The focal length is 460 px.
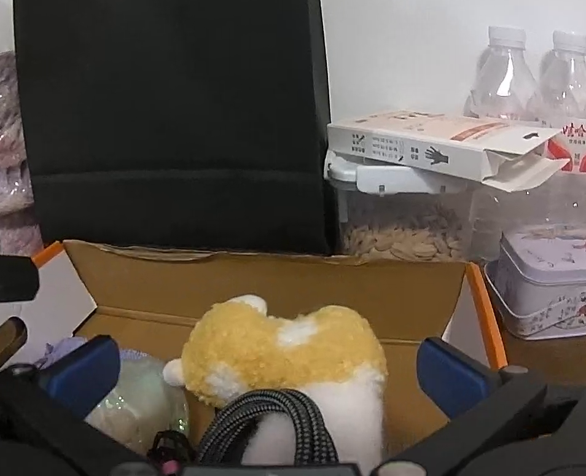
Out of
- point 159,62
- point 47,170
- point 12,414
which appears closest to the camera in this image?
point 12,414

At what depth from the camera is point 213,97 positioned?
0.960ft

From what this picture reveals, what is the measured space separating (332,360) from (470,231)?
18.2 cm

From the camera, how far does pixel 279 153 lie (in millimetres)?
299

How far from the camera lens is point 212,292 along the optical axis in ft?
1.107

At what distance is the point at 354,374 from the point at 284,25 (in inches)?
8.03

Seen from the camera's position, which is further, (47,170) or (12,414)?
(47,170)

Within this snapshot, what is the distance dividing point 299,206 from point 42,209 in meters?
0.227

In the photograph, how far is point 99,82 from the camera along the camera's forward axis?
11.97 inches

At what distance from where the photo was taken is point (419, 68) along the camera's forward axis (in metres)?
0.373

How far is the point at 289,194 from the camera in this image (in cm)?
31.0

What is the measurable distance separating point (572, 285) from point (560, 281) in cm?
1.3

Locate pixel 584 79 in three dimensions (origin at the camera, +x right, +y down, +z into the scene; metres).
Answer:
(0.262, -0.139, 0.328)

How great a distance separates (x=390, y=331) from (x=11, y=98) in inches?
14.51

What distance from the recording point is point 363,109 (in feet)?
1.300

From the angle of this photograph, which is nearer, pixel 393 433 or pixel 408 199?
pixel 393 433

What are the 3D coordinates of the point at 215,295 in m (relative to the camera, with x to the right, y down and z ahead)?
(-0.058, 0.044, 0.339)

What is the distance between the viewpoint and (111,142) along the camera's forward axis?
32.3cm

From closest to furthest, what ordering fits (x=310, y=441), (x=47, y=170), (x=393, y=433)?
(x=310, y=441) < (x=393, y=433) < (x=47, y=170)

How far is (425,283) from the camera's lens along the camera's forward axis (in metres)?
0.297

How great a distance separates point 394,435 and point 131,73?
11.68 inches

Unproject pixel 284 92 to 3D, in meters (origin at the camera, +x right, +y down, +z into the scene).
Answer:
(-0.005, -0.092, 0.279)

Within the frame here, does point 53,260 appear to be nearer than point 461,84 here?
Yes
